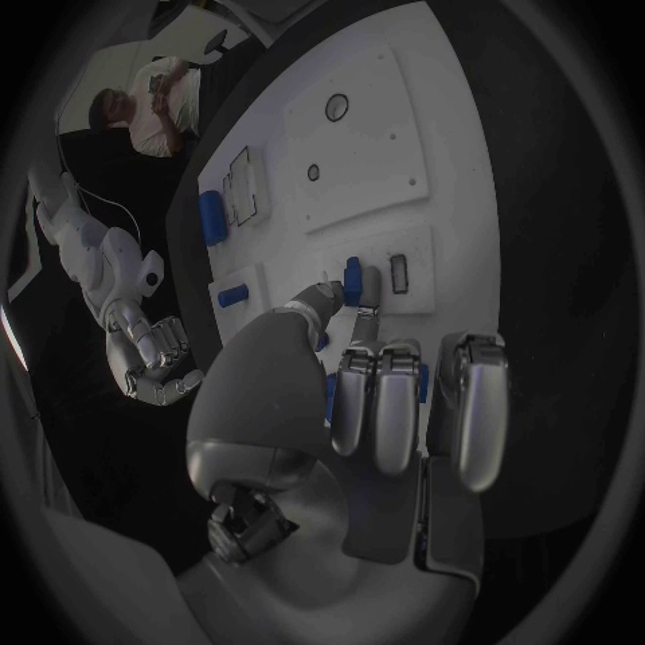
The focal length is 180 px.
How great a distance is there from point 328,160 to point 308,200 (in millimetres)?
32

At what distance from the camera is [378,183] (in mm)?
109

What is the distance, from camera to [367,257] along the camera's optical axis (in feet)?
0.421

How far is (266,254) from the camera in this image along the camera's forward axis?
192 mm

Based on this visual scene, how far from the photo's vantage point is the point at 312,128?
0.119 metres

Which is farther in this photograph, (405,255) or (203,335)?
(203,335)

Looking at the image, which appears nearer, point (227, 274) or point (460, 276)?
point (460, 276)

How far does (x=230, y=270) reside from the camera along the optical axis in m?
0.240

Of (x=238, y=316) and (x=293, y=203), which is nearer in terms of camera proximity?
(x=293, y=203)

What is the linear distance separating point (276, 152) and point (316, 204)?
0.076 m

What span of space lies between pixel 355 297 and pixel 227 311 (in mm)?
203

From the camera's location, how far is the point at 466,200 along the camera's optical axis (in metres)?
0.087

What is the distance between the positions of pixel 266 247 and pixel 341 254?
9.6 centimetres

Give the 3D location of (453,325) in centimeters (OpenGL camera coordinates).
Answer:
(9.4, -0.2, -11.3)

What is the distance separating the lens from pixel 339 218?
13.1 cm

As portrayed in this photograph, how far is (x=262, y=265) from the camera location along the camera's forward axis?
199 millimetres

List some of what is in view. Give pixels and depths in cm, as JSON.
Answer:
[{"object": "peg", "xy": [352, 278], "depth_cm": 12.8}]

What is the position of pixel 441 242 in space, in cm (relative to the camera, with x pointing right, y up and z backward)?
(7.9, 4.4, -10.4)
